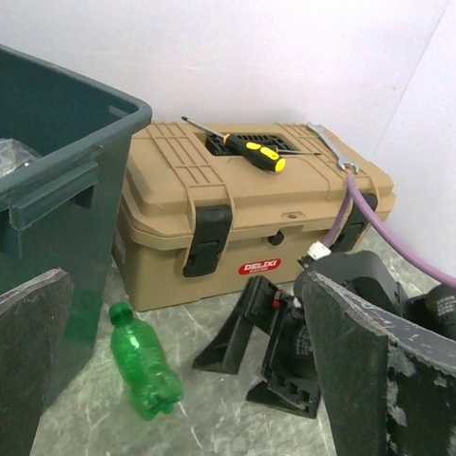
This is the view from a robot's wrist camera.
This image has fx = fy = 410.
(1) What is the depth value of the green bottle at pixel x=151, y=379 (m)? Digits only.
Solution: 0.466
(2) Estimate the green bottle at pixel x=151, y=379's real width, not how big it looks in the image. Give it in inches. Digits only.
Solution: 2.2
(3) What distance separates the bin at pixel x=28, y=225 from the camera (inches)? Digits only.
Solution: 9.9
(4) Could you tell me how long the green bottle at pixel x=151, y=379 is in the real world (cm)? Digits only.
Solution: 14.8
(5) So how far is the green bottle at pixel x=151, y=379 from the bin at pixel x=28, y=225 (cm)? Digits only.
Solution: 28.0
